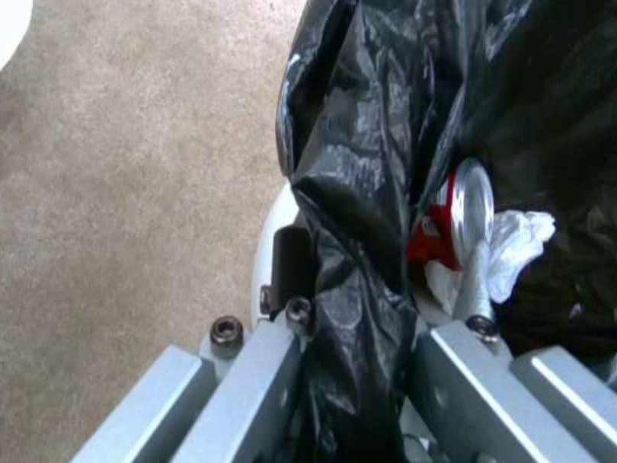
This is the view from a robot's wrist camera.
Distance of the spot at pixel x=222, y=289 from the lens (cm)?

47.1 centimeters

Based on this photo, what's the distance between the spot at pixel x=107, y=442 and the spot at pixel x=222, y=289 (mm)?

410 millimeters

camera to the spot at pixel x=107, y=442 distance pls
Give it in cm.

6.8 centimeters

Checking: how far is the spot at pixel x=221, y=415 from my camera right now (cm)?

7.2 centimeters

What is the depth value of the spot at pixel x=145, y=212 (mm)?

467 millimeters

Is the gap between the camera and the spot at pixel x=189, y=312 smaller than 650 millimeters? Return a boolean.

true

